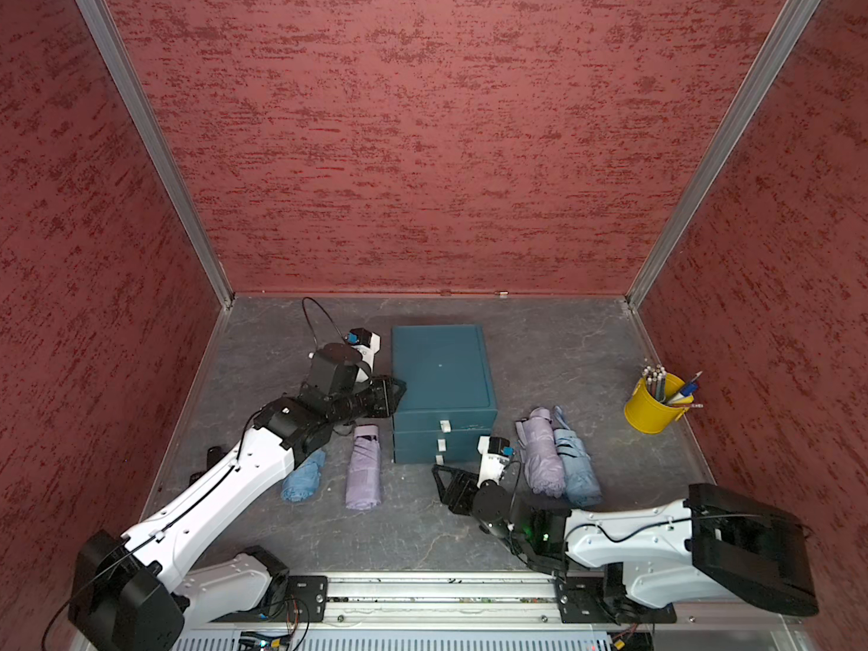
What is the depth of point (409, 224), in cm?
108.1
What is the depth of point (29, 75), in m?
0.624
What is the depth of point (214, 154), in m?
0.945
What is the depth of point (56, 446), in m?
0.672
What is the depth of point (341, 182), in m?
0.984
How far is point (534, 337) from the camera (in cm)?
114.4
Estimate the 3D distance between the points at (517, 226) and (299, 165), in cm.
54.8
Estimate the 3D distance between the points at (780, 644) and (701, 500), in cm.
52.2
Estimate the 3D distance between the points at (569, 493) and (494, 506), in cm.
30.3
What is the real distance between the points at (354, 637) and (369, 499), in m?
0.222
